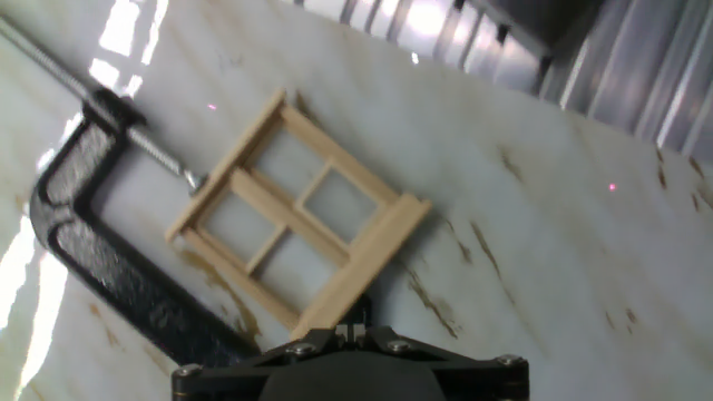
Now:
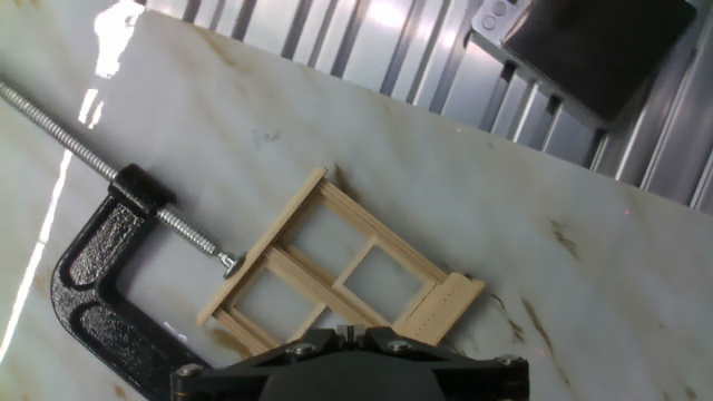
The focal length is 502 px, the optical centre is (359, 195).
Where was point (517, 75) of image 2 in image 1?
[468, 4]
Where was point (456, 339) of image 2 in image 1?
[407, 258]
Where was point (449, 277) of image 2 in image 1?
[400, 199]
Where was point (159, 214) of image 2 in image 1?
[131, 134]
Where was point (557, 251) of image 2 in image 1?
[504, 175]
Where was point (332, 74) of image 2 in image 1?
[295, 3]
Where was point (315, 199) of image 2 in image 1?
[276, 123]
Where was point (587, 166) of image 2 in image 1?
[535, 94]
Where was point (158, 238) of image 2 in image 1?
[130, 159]
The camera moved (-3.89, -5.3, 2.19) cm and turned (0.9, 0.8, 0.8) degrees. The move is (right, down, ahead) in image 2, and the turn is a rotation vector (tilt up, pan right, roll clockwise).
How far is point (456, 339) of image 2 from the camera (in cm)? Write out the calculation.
Same point in image 1: (407, 258)
Lens distortion: small
Without the rotation = (407, 258) rotated by (-0.9, -0.8, -0.8) degrees = (401, 265)
Shift in y = 265 - 339 = -74 px
Pixels from centre = 265 - 195 = 70 px
Depth = (focal length * move down - pixels from centre * move ahead) / shift = (502 * (-5.3) - 70 * 2.19) / (-74) = (-2660.6 - 153.3) / (-74) = -2813.9 / (-74) = 38.0 cm
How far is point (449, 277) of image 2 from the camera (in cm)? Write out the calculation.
Same point in image 1: (400, 199)
Lens distortion: small
Without the rotation = (400, 199) rotated by (-0.9, -0.8, -0.8) degrees = (393, 206)
Shift in y = 206 - 277 = -71 px
Pixels from centre = 206 - 195 = 11 px
Depth = (focal length * move down - pixels from centre * move ahead) / shift = (502 * (-5.3) - 11 * 2.19) / (-71) = (-2660.6 - 24.09) / (-71) = -2684.69 / (-71) = 37.8 cm
